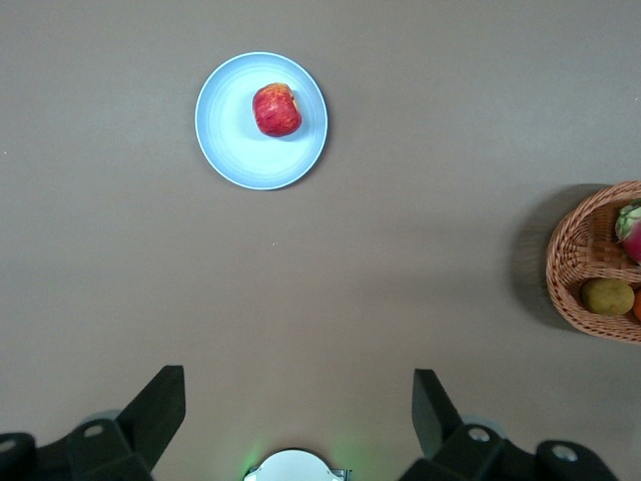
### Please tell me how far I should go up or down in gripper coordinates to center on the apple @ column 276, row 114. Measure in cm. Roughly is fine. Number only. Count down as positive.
-21

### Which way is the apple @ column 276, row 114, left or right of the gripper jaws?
left

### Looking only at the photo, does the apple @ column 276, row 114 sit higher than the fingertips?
yes

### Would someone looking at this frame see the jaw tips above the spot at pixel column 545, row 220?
no

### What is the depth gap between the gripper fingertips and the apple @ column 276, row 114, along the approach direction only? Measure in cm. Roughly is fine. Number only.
38

